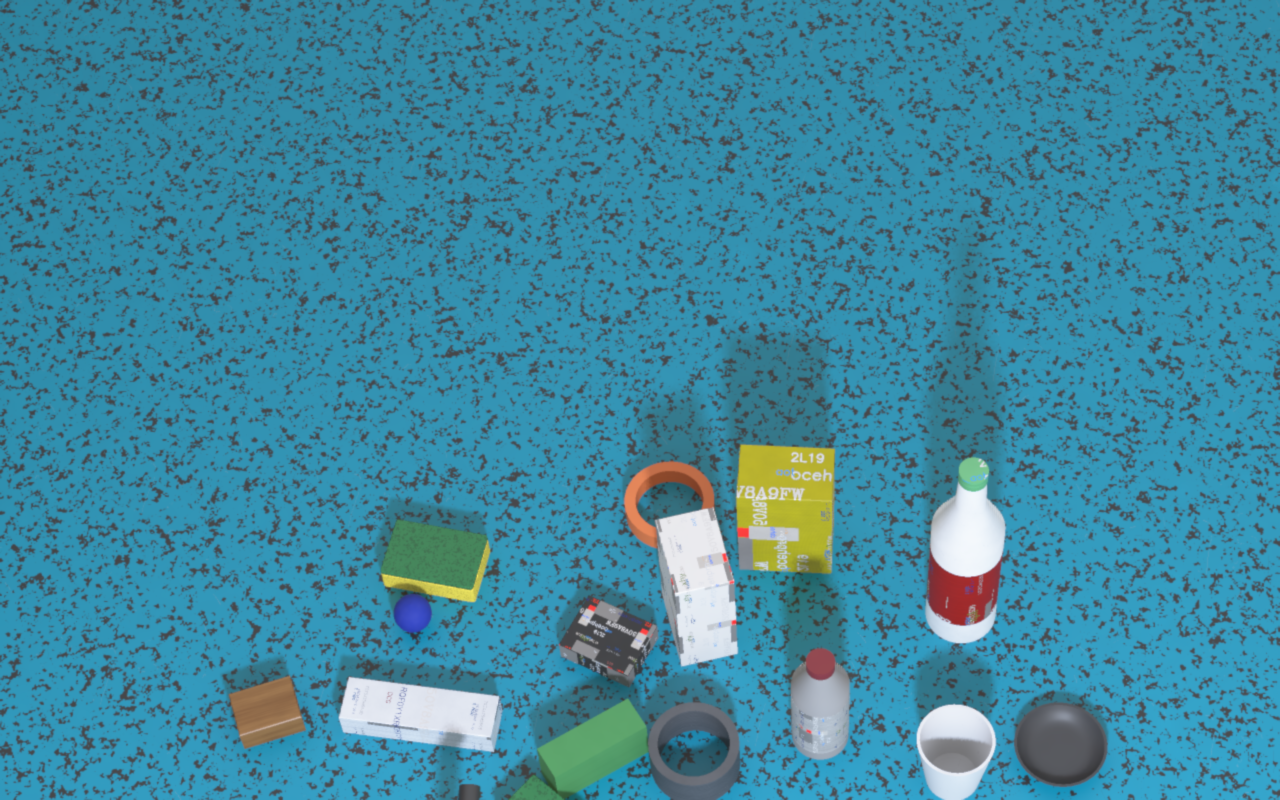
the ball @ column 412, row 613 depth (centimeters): 305
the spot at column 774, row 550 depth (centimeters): 306
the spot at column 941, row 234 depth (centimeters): 333
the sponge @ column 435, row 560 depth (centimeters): 309
